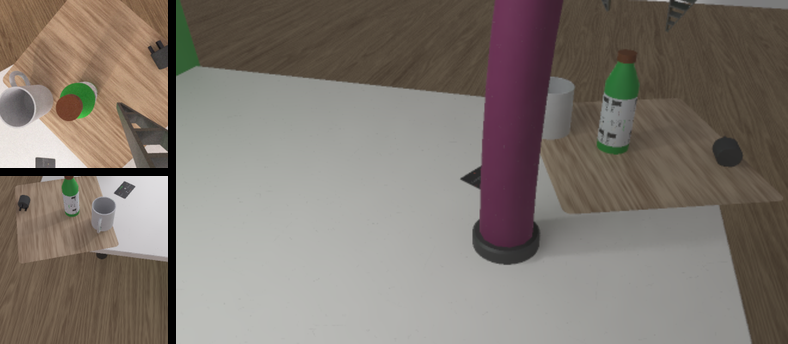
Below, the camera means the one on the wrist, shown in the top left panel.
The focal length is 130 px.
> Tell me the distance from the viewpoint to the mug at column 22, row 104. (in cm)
Around 33.2 cm.
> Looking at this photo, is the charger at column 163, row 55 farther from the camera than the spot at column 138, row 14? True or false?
false
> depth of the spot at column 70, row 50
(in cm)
Around 32.3 cm.
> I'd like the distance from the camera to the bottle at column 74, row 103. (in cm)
It's roughly 15.1 cm from the lens.
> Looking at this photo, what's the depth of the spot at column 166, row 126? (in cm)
I'd say 30.0 cm.
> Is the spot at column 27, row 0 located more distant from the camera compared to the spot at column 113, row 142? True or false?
true
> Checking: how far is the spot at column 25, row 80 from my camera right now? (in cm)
Maybe 31.3 cm.
